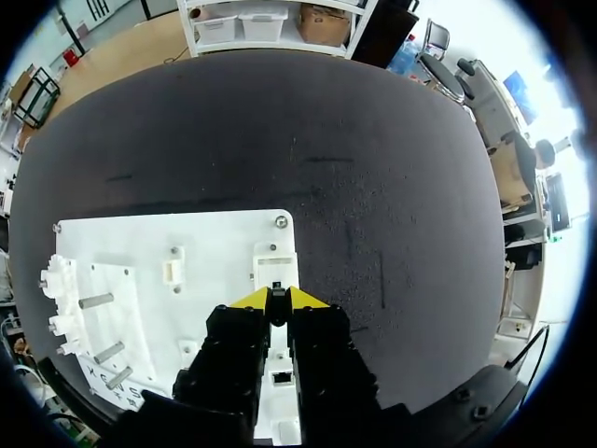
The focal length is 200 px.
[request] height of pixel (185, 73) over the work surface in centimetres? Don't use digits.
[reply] Zero centimetres
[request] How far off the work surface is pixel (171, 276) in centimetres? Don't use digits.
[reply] Two centimetres
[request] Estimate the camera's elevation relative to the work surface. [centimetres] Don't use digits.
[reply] Sixteen centimetres
